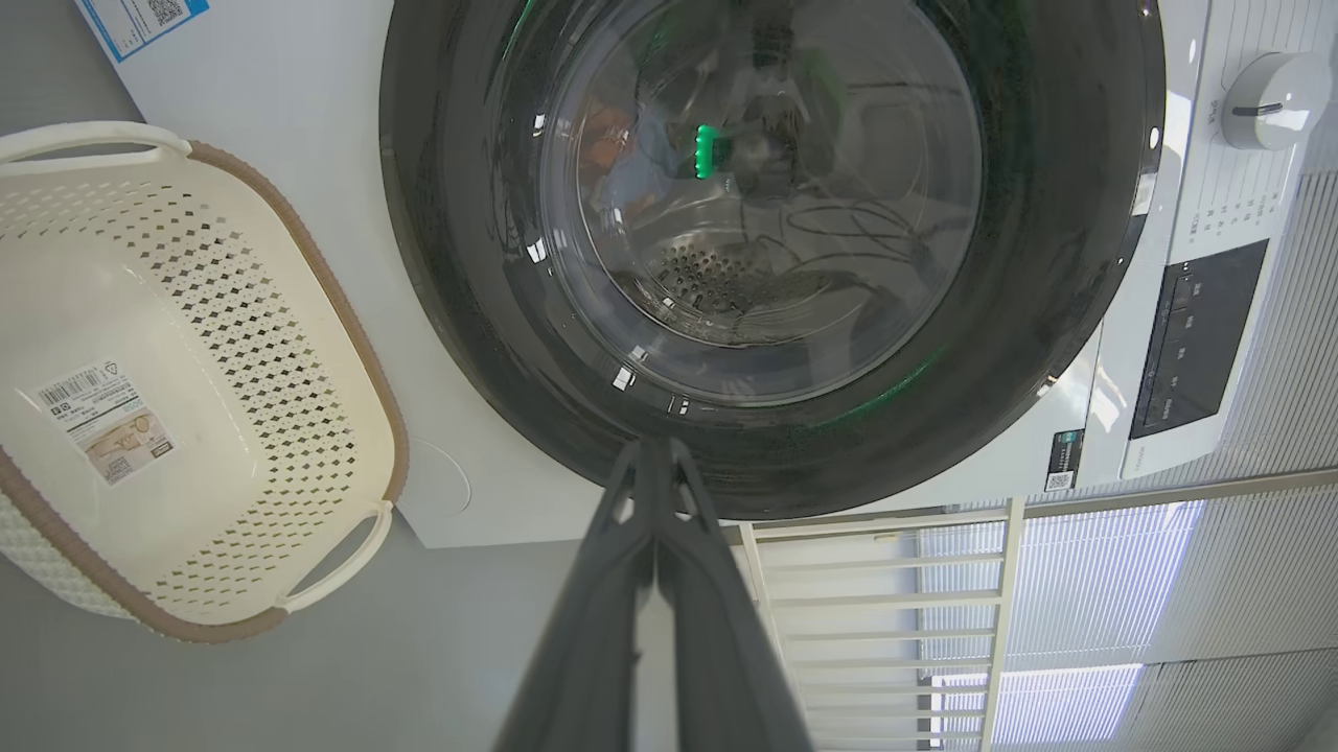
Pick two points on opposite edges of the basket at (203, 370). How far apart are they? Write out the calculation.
Actual size ≈ 29.7 cm
Opposite edges: (203, 145), (203, 641)
Size in the image = 641 - 145 = 496 px
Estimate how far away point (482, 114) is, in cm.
30.1
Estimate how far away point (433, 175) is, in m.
0.316
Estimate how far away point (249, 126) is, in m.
0.357
